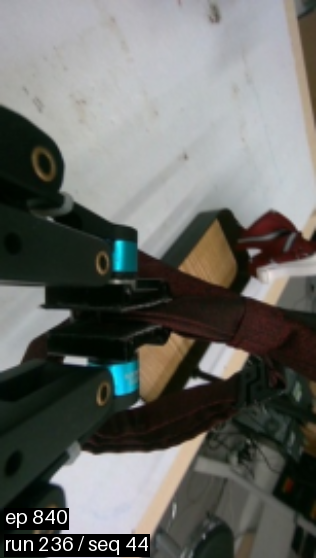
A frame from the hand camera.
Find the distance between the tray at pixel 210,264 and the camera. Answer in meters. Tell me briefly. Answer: Approximately 0.32 m.
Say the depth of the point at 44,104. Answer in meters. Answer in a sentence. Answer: The depth is 0.19 m.
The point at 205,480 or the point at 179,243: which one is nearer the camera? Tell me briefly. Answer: The point at 179,243, I think.
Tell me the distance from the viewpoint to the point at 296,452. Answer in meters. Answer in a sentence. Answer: It's 1.52 m away.
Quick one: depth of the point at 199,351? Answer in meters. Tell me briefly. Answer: 0.30 m, roughly.
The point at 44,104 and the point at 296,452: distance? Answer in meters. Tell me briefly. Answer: About 1.88 m, straight-line.
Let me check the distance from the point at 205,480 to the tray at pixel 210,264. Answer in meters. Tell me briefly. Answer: About 1.69 m apart.
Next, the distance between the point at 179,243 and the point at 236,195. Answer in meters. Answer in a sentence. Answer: It's about 0.13 m.
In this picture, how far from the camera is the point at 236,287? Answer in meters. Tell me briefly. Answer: About 0.34 m.
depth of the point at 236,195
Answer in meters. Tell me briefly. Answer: Close to 0.36 m.
